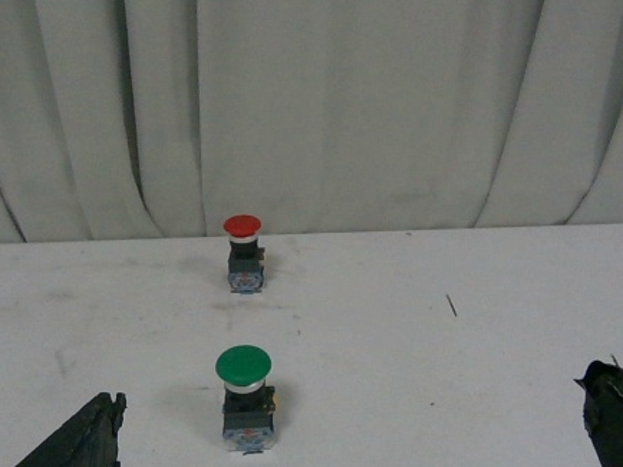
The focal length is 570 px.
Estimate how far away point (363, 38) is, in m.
0.566
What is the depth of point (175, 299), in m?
0.599
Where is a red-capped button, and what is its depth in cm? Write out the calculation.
Location: (243, 224)
Opposite edges: (224, 226), (260, 226)
Apparent size = 260 - 224 = 36 px
True size ≈ 3.6 cm
Depth = focal length · true size / apparent size = 570 · 3.6 / 36 = 57.0 cm
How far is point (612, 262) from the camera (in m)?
0.636
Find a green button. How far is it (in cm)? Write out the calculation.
Location: (243, 367)
Opposite edges: (216, 365), (270, 365)
Apparent size = 270 - 216 = 54 px
True size ≈ 3.8 cm
Depth = focal length · true size / apparent size = 570 · 3.8 / 54 = 40.1 cm
